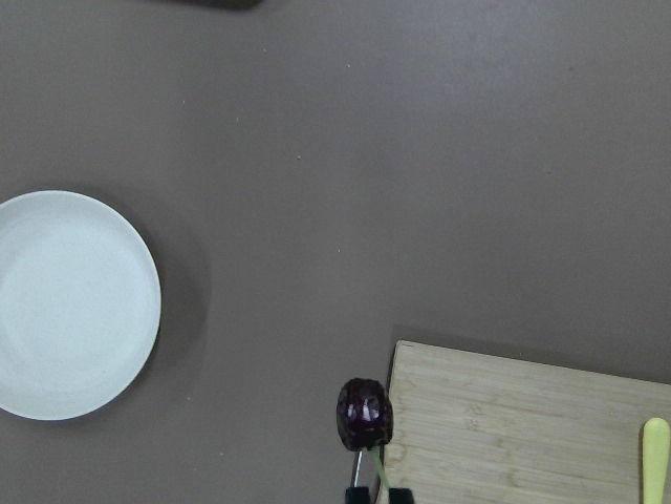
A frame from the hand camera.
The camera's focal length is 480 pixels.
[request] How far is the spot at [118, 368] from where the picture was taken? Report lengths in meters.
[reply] around 0.436 meters
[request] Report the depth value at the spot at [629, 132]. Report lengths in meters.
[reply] around 0.430 meters
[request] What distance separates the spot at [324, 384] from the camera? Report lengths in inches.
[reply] around 17.1 inches
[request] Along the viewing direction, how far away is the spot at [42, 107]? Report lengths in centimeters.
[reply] around 45.8 centimeters
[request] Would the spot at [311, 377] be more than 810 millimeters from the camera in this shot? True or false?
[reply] false
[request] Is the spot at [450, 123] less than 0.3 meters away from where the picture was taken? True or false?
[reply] false
